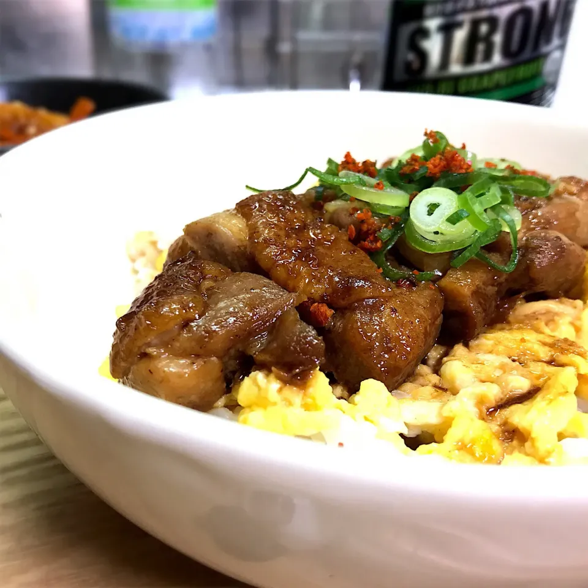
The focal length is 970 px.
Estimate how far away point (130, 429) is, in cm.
16.6
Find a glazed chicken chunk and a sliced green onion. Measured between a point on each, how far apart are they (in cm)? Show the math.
Glazed chicken chunk: at (209, 332), depth ≈ 20.2 cm
Sliced green onion: at (433, 244), depth ≈ 23.0 cm
Offset in the image plane ≈ 5.4 cm
Depth offset = 23.0 − 20.2 = 2.8 cm
Distance = √(offset in the image plane² + depth offset²) = √(5.4² + 2.8²) = 6.1 cm
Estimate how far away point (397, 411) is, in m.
0.207
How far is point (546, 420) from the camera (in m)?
0.204
